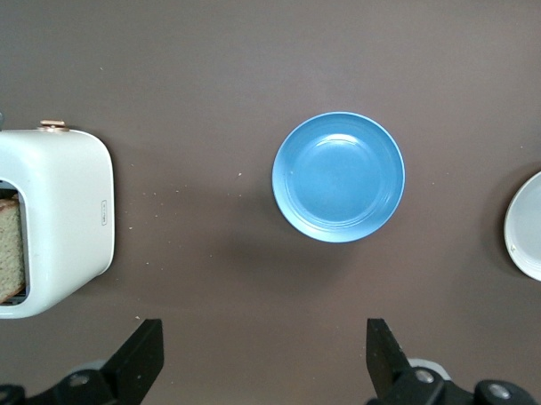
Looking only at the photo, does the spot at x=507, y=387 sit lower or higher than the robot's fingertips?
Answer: lower
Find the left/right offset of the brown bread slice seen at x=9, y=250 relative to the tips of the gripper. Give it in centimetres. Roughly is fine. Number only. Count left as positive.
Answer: +30
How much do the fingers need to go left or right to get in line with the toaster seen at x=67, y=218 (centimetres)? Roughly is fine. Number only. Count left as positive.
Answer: +26
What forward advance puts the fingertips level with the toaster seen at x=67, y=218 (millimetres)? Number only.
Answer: 260
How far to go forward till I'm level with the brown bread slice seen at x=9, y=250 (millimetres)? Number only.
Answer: 218
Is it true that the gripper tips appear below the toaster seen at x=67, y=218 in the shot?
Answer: yes
